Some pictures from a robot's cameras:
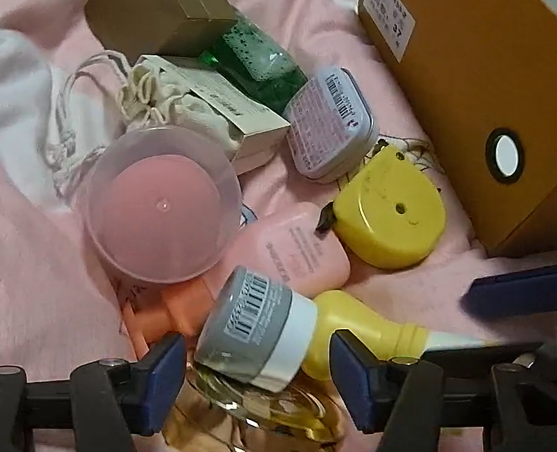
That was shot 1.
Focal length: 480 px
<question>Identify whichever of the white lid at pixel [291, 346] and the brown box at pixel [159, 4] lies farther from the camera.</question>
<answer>The brown box is further.</answer>
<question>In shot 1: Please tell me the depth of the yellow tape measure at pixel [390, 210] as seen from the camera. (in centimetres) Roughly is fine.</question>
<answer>I'd estimate 21 centimeters.</answer>
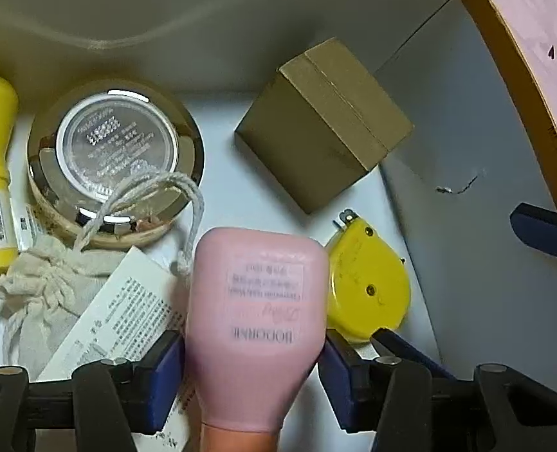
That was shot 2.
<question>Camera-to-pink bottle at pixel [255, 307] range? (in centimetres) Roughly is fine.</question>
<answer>13 centimeters or so.</answer>
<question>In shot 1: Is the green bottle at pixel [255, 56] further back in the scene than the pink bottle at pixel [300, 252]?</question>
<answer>Yep.</answer>
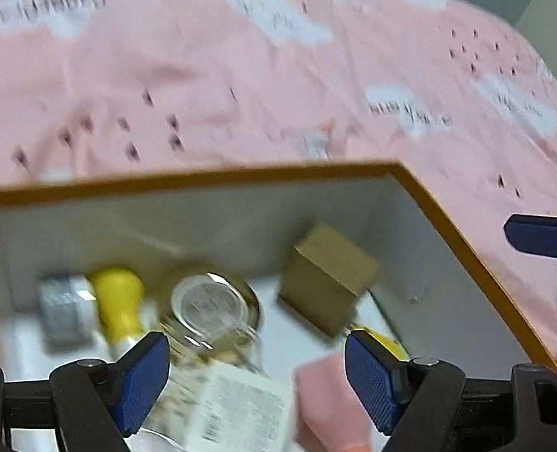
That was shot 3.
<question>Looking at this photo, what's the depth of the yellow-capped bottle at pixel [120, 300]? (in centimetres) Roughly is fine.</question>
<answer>Looks like 31 centimeters.</answer>
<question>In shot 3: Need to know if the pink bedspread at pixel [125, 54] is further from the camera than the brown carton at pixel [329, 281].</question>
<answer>Yep.</answer>
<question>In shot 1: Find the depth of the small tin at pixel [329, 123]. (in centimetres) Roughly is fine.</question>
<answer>Approximately 23 centimeters.</answer>
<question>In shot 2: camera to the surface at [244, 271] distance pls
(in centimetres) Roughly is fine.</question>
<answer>14 centimeters.</answer>
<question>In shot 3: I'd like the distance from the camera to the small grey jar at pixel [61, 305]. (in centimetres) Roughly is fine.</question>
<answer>Close to 28 centimeters.</answer>
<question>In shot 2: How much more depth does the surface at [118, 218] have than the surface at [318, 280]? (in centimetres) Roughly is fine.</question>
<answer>Depth difference is 3 centimeters.</answer>
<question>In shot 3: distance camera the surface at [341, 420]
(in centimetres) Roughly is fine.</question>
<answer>Approximately 28 centimeters.</answer>
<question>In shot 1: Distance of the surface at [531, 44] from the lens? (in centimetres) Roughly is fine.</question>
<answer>Close to 17 centimeters.</answer>
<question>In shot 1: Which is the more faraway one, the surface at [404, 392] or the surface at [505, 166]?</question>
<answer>Looks like the surface at [505, 166].</answer>
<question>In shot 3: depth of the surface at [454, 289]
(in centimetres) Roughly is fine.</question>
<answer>I'd estimate 33 centimeters.</answer>
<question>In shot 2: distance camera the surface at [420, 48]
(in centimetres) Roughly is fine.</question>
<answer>Depth: 23 centimeters.</answer>
